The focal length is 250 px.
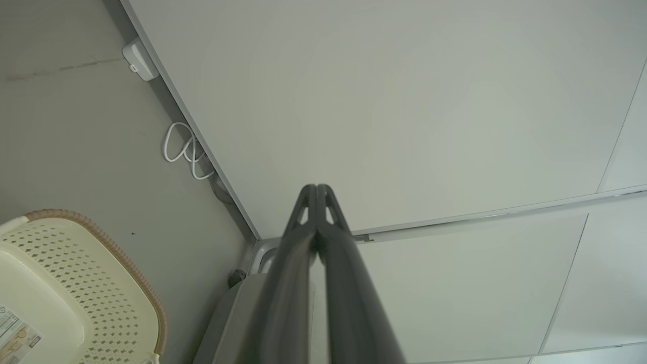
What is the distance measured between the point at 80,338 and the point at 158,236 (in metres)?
0.253

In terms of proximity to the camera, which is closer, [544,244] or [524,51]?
[524,51]

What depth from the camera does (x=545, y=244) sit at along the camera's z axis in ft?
2.779

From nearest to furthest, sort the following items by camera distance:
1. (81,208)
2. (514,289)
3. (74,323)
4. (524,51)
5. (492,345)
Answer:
1. (74,323)
2. (81,208)
3. (524,51)
4. (514,289)
5. (492,345)

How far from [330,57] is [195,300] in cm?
74.3

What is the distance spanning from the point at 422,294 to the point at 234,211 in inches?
33.91

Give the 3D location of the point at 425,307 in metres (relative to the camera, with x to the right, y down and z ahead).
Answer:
(0.453, 0.594, 1.090)

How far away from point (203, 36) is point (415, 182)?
703mm

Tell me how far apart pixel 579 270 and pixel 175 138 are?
4.912ft

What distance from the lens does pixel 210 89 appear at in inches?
25.63

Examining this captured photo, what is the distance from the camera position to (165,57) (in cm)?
61.0

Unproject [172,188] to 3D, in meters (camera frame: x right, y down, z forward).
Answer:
(-0.422, 0.038, 0.677)

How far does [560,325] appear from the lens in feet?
3.548

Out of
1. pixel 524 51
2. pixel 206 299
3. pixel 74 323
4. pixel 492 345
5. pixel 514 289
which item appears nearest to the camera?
pixel 74 323

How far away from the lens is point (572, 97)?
1.972ft

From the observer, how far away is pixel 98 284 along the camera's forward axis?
0.379m

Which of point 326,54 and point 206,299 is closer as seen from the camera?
point 326,54

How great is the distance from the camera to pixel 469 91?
616mm

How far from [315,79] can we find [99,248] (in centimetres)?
54.1

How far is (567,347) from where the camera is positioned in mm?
1183

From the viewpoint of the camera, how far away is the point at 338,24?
55.3 cm

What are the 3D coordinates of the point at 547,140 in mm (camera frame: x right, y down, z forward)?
(622, -95, 668)

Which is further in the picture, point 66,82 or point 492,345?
point 492,345
